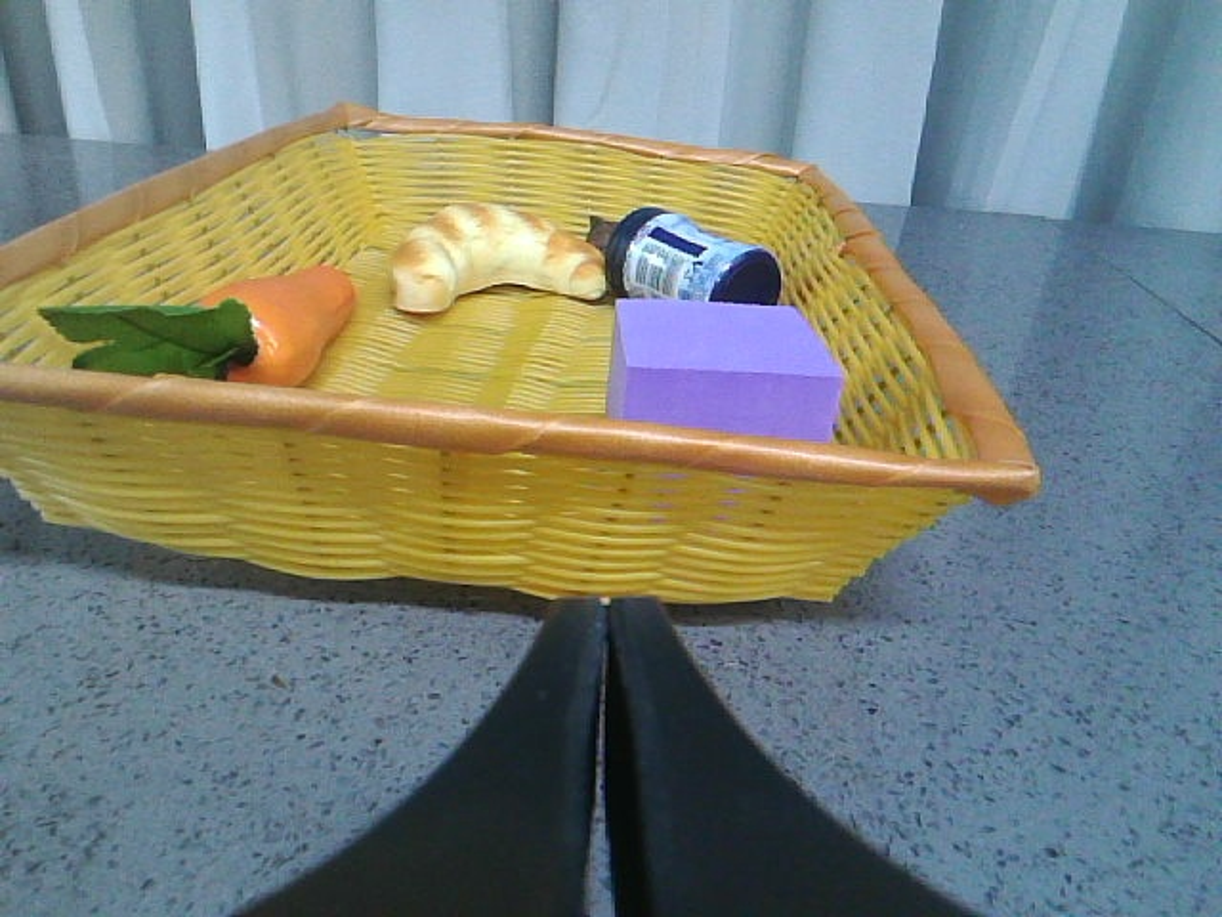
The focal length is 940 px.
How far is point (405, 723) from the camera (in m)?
0.23
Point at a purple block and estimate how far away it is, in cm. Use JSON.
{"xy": [732, 367], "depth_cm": 26.7}
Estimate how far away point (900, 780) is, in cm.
22.7
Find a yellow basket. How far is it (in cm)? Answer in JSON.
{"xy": [447, 449], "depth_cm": 21.0}
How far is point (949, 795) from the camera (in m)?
0.22
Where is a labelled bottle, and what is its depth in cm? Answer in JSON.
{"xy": [659, 256], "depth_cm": 42.8}
